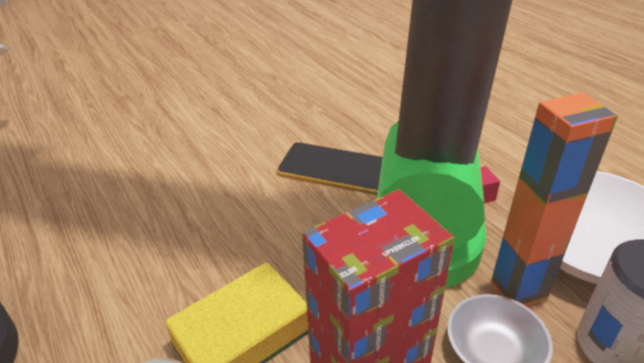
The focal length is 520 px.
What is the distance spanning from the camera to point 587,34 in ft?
3.391

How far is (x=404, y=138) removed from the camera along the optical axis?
1.601ft

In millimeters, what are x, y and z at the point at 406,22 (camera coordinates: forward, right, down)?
(1098, 178, -333)

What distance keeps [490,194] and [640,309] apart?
25.0 cm

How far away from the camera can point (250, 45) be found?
3.381ft

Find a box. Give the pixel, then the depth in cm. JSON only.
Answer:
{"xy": [551, 194], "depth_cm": 43.4}

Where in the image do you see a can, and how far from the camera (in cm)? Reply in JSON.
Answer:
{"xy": [643, 307], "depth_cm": 41.4}

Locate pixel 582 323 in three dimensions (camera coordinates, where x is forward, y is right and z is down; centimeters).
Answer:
(49.0, 24.1, 13.1)

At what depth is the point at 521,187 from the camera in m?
0.467

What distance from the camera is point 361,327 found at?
0.360 m

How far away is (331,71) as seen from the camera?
93.6cm

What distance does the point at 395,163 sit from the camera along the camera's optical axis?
1.657 ft

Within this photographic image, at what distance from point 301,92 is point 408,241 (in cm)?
56.5

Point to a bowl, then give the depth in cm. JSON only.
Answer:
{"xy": [500, 338], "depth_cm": 50.2}

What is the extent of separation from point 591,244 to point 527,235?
0.167m

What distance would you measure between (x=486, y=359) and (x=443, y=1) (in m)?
0.317

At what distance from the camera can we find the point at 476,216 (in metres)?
0.490
